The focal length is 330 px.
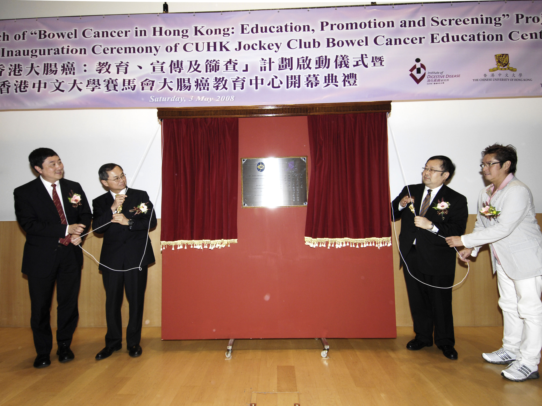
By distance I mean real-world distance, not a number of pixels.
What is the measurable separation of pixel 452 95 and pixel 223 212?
2.52 m

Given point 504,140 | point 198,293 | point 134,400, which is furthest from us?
point 504,140

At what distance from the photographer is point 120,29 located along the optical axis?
3.29 m

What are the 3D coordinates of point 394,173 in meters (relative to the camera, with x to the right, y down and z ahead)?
(1.32, -0.32, 3.55)

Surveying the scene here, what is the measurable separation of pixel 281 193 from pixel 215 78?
52.7 inches

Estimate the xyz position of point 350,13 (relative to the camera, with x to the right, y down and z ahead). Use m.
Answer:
(0.78, -1.89, 3.27)

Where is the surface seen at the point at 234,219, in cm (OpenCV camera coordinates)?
(-34, 15, 299)

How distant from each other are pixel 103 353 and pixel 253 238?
5.22 ft

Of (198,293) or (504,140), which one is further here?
(504,140)

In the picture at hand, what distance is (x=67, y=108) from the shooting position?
3.30m

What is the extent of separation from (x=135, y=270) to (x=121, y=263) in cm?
13

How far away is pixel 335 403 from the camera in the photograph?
2.05 m

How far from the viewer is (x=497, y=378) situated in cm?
238

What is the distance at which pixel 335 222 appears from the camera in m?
2.98

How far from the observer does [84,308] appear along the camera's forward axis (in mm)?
3489

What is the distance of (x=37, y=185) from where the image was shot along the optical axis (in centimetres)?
267

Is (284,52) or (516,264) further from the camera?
(284,52)

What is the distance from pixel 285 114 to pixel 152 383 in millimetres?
2429

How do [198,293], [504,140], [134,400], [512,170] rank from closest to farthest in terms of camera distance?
1. [134,400]
2. [512,170]
3. [198,293]
4. [504,140]

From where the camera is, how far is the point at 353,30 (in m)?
3.27

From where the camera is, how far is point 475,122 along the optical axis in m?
3.57

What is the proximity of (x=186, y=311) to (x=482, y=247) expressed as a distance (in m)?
3.06
